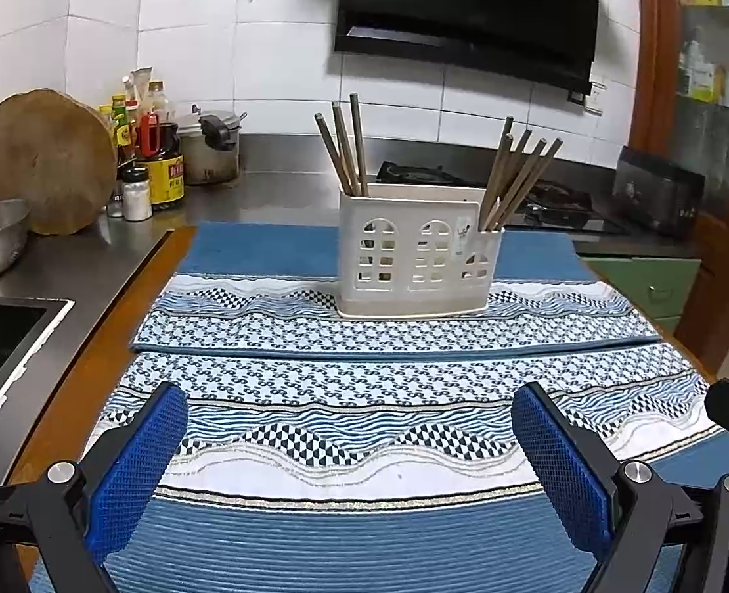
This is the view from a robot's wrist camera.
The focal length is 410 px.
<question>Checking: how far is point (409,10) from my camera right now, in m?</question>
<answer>0.954 m</answer>
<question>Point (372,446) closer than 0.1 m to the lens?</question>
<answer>nope</answer>
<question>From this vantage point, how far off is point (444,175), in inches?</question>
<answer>42.0 in</answer>
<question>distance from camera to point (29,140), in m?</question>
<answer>0.543 m</answer>
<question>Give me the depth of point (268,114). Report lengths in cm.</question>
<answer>112.5 cm</answer>
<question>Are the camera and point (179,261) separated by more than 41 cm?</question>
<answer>yep</answer>
